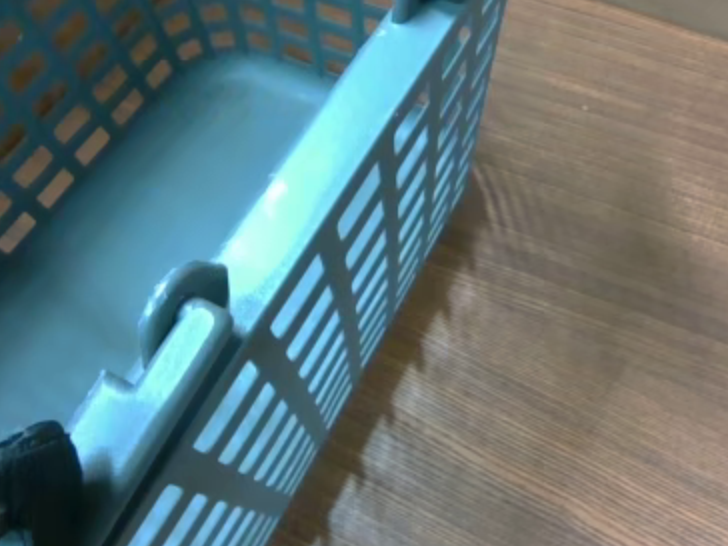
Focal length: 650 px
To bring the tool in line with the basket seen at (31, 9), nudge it left.
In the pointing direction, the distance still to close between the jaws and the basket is 0.299 m.
